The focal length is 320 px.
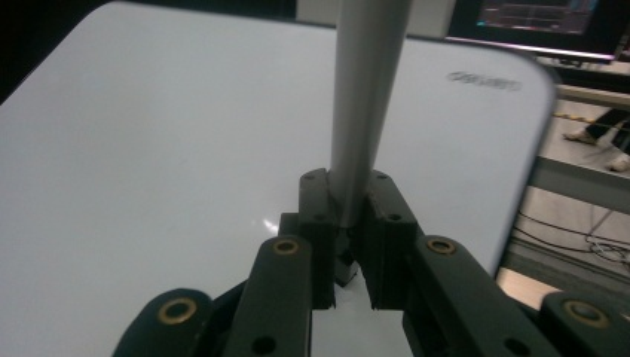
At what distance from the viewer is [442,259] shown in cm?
6.7

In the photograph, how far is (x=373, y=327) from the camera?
12.2 centimetres

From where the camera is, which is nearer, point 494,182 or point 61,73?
point 494,182

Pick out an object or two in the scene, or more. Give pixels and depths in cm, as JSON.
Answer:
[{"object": "marker", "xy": [364, 95], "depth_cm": 6.3}]

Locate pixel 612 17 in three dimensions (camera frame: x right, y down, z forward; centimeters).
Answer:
(107.6, -58.0, 116.3)

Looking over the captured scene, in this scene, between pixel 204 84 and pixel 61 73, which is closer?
pixel 204 84

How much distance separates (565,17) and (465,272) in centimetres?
160.2

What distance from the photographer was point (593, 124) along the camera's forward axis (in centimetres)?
245.3

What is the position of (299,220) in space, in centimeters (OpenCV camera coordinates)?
(-0.4, 1.0, 7.9)

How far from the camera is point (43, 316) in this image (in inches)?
6.49

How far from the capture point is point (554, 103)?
0.138 m

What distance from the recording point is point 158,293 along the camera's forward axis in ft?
0.499

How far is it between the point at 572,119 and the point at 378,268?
10.741 ft

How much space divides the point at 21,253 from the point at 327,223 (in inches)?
8.40

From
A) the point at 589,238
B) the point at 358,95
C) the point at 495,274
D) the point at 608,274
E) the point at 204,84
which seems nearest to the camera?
the point at 358,95

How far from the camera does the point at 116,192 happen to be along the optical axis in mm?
192

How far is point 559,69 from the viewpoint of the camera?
81.3 centimetres

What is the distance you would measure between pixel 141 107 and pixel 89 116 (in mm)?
49
